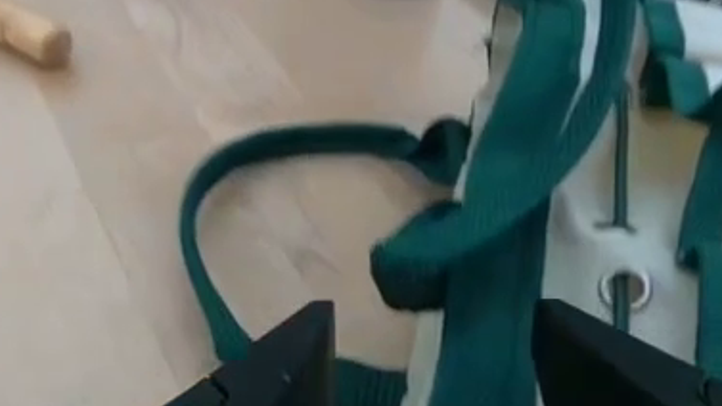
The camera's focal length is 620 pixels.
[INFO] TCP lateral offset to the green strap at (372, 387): left 1.1 cm
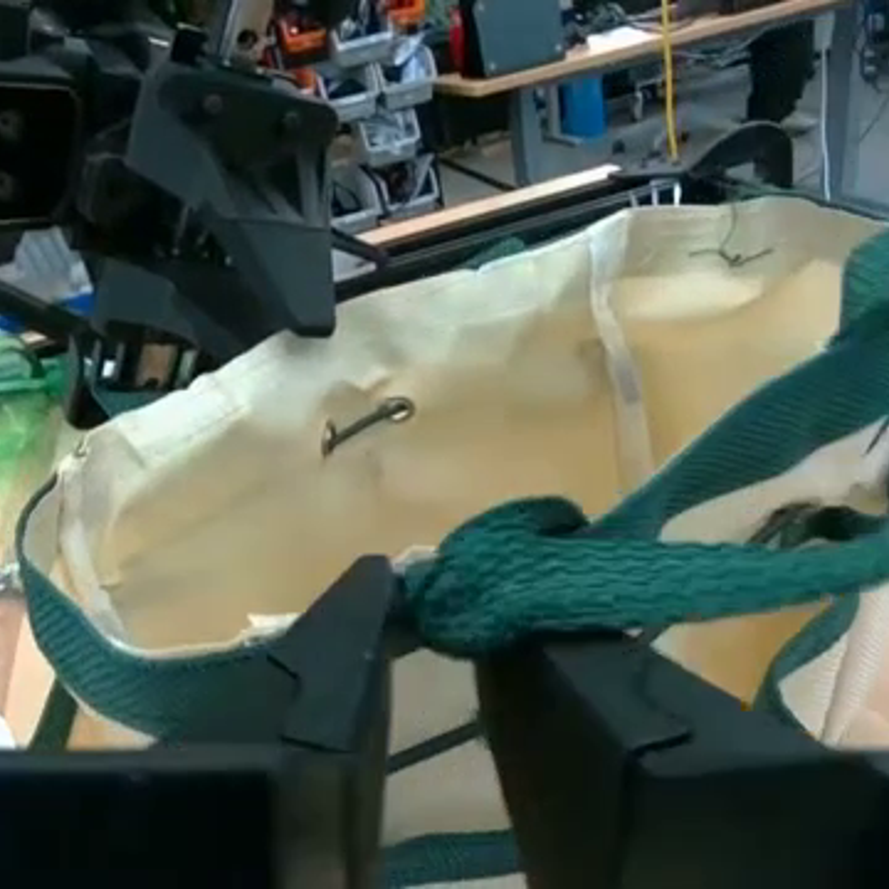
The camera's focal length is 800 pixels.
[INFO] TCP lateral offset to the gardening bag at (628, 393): right 6.2 cm
